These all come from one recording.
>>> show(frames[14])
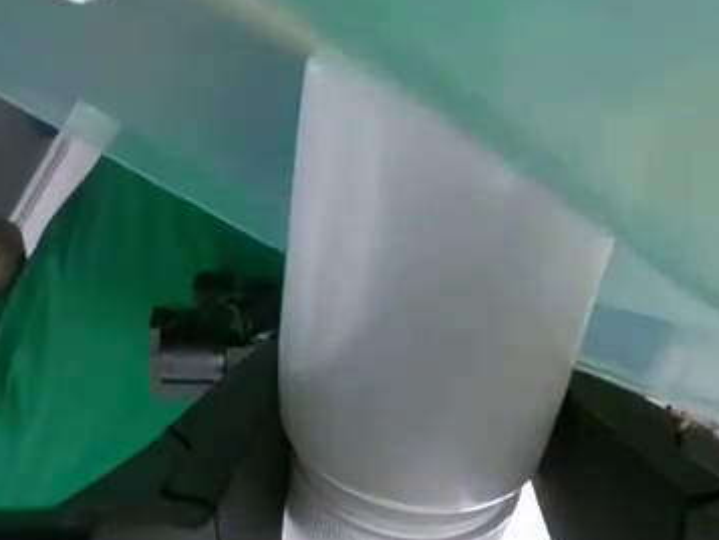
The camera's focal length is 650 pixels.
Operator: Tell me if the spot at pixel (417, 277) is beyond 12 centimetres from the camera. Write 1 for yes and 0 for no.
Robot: 0
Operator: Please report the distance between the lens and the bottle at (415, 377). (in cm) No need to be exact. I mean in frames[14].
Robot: 7
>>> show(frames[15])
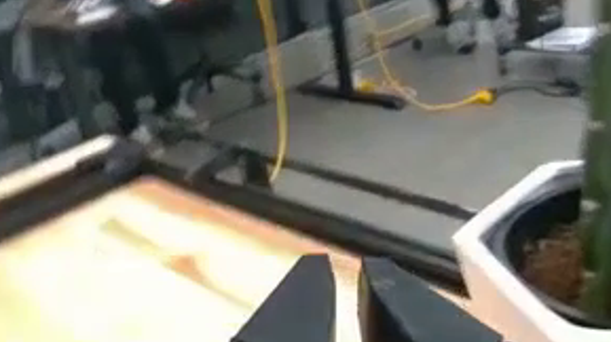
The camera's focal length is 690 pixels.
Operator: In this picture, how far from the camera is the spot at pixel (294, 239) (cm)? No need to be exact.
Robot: 58
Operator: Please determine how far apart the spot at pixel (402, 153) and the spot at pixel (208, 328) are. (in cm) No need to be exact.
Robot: 234
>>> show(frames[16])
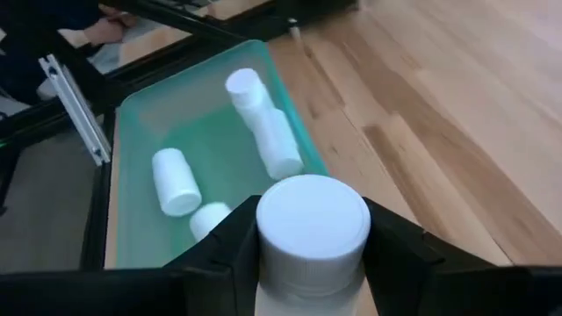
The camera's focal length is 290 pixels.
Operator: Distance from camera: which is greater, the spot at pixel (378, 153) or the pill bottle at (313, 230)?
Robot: spot at pixel (378, 153)
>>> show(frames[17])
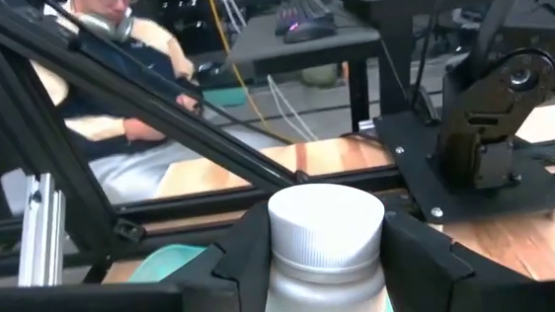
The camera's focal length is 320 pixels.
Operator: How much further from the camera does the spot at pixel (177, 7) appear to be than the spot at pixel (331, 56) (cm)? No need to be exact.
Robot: 190
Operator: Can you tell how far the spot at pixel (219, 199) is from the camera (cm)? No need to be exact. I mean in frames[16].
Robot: 31
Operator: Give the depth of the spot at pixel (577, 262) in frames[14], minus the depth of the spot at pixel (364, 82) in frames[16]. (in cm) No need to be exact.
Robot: -28
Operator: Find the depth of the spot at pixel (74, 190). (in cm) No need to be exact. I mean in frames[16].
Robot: 153
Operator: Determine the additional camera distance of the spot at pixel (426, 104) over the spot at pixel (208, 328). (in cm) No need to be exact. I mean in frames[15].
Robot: 269
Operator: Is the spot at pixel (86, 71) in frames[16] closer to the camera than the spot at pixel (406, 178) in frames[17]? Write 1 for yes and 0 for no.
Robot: 0
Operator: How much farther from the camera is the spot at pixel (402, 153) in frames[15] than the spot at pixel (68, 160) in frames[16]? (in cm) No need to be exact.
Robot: 109
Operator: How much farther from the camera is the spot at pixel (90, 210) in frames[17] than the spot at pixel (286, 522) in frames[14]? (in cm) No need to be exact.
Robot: 20
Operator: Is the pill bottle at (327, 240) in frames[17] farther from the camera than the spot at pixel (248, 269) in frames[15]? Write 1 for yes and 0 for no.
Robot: 0
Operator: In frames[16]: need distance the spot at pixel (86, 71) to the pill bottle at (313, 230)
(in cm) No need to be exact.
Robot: 46
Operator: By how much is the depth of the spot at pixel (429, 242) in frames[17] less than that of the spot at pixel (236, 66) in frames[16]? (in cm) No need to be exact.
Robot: 29
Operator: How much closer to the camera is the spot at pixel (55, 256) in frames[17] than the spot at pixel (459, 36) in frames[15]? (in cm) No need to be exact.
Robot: 348
